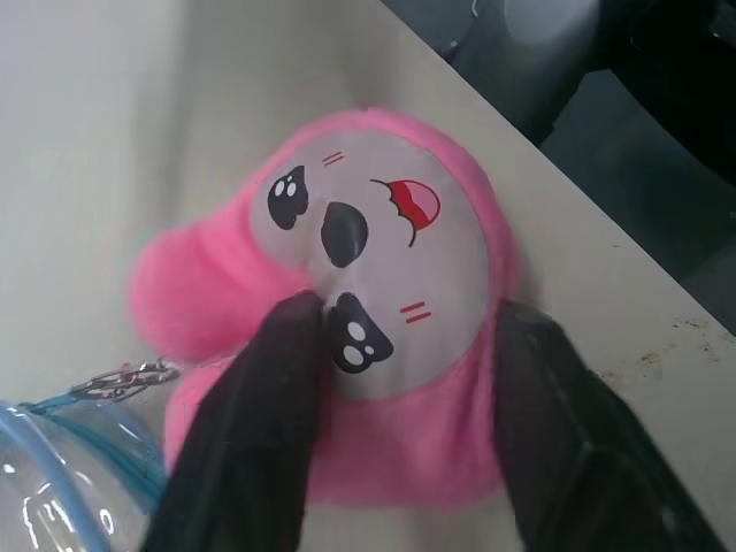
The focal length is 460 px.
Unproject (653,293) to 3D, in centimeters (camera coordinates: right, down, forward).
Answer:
(9.2, 0.5, 14.5)

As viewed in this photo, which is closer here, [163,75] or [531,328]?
[531,328]

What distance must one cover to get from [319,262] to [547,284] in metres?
0.088

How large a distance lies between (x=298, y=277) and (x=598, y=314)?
10.0 cm

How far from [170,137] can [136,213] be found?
0.041 meters

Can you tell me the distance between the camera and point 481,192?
10.1 cm

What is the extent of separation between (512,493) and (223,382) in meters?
0.052

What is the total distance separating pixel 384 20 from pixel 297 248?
0.154 m

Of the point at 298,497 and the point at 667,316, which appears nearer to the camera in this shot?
the point at 298,497

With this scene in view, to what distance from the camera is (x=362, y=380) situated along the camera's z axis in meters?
0.090

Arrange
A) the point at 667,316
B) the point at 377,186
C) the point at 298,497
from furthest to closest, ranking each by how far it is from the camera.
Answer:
the point at 667,316 → the point at 377,186 → the point at 298,497

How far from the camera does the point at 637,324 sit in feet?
0.470

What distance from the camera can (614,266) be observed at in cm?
15.0

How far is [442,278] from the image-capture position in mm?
90

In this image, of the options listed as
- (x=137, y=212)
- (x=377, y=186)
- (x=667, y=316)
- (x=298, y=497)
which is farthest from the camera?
(x=137, y=212)

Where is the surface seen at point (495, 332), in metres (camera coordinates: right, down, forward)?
(0.025, 0.011, 0.088)

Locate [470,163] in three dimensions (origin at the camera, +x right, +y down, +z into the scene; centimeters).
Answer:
(2.4, -2.6, 10.4)

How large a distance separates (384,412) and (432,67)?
15.9cm

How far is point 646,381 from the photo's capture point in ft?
0.450

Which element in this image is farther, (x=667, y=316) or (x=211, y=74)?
(x=211, y=74)

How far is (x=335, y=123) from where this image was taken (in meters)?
0.113

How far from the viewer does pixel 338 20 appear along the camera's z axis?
8.50 inches

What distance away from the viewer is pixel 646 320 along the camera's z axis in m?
0.143
